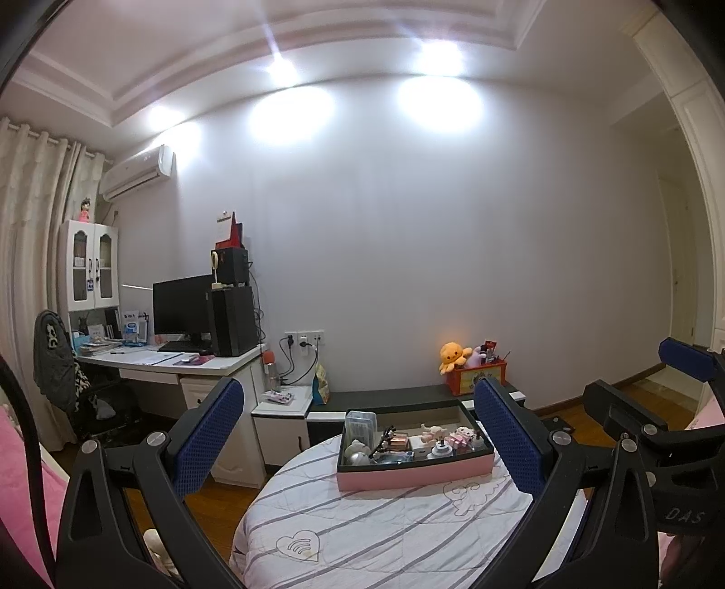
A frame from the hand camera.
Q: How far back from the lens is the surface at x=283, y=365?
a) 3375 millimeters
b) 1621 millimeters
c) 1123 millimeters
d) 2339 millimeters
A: b
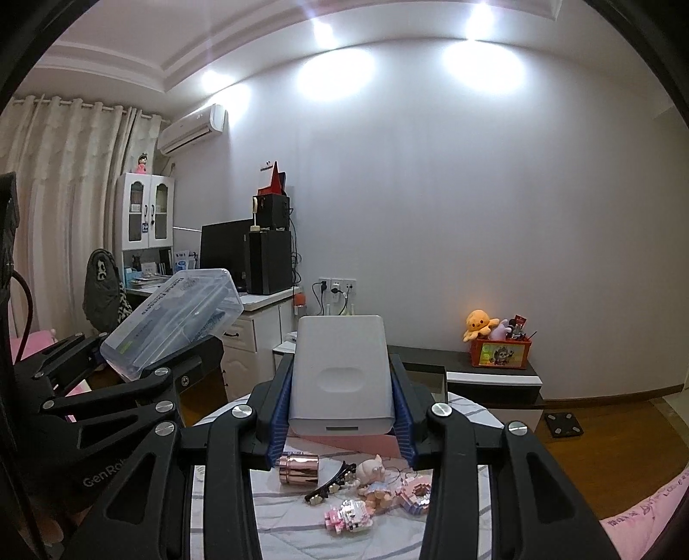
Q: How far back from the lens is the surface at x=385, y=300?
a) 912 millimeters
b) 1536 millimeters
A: b
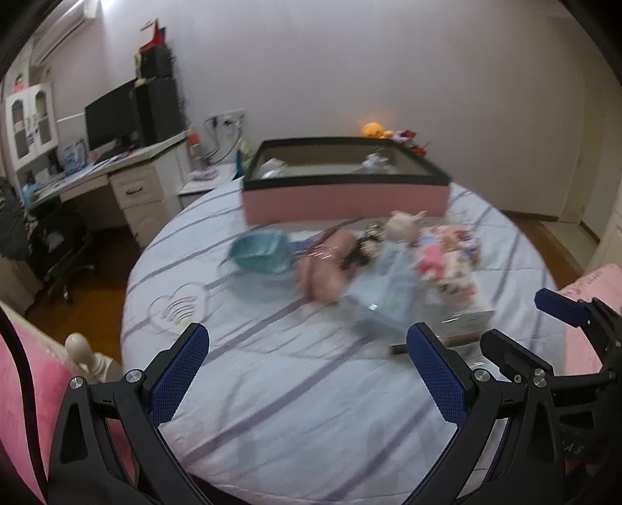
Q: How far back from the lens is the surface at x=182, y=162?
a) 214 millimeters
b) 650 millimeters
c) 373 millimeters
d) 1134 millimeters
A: d
